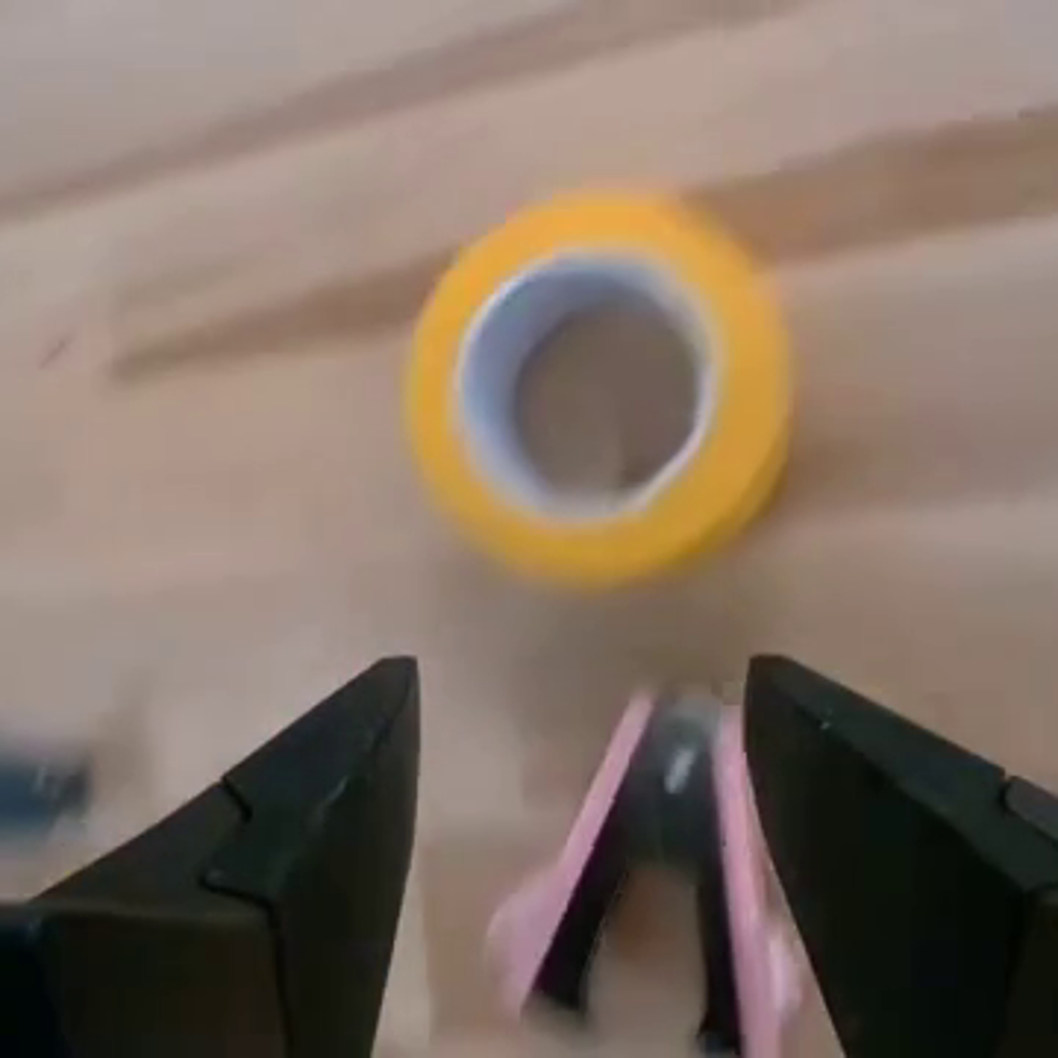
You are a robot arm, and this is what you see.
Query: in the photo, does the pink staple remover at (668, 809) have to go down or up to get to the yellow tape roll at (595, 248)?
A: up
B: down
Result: A
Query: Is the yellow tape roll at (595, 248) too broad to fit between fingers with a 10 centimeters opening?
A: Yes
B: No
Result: B
